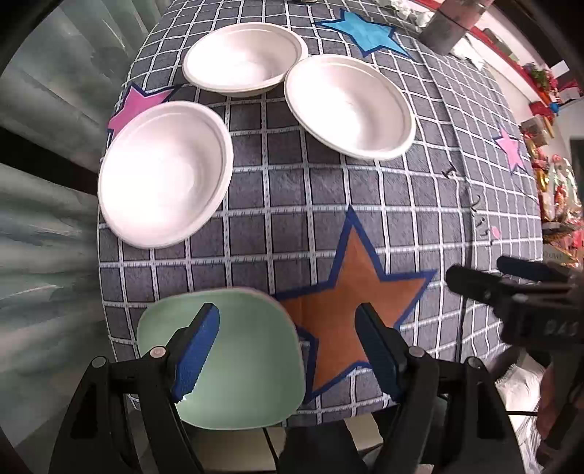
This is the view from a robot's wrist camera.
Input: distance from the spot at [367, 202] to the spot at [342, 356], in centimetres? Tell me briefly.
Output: ~16.0 cm
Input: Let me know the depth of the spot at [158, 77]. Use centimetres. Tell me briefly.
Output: 20.0 cm, roughly.
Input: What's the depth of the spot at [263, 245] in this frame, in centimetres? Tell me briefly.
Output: The depth is 20.5 cm.
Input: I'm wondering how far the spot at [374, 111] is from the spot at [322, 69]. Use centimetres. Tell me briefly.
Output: It comes to 7.7 cm.
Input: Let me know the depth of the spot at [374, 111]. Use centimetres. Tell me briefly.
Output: Estimated at 21.3 cm.
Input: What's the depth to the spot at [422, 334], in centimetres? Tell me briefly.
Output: The camera is 21.7 cm from the spot at [422, 334].
